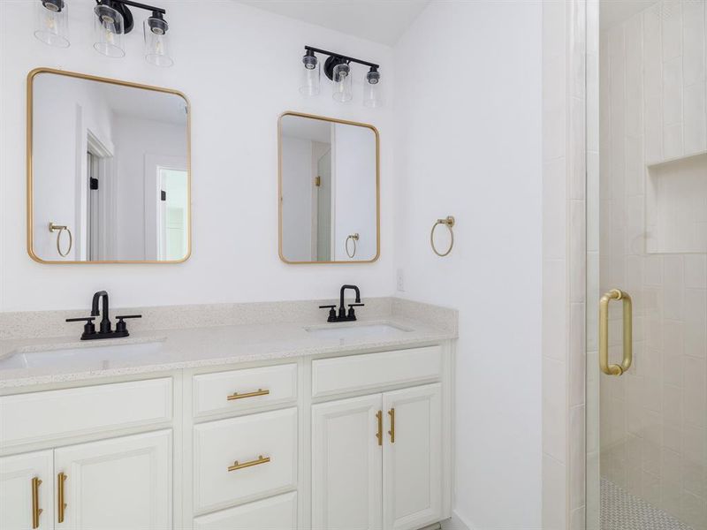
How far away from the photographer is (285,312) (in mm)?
1937

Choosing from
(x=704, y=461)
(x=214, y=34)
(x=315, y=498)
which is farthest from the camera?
(x=214, y=34)

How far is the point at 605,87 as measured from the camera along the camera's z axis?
44.3 inches

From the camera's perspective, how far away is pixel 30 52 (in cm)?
151

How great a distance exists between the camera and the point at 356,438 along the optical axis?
147cm

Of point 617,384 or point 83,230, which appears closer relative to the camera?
point 617,384

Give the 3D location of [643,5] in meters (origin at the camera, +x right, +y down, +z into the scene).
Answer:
(0.83, -0.74, 1.03)

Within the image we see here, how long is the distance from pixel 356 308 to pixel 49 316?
1.43 m

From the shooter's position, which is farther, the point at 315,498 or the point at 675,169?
the point at 315,498

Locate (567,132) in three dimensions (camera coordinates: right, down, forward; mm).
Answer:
(677, -417, 1138)

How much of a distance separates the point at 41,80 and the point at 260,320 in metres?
1.40

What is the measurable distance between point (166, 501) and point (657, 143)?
6.17 ft

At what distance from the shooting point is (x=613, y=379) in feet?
3.64

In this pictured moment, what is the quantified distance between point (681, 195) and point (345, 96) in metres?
1.53

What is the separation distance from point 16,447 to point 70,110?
4.38 ft

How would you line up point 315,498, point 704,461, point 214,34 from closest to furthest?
point 704,461 → point 315,498 → point 214,34

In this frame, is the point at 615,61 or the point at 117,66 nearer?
the point at 615,61

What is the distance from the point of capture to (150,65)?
169 centimetres

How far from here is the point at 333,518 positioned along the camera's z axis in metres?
1.43

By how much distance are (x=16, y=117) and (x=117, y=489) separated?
151cm

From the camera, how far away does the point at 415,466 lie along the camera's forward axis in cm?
157

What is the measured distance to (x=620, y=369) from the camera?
1080 millimetres

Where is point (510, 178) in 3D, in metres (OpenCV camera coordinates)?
(0.59, -0.33, 1.36)
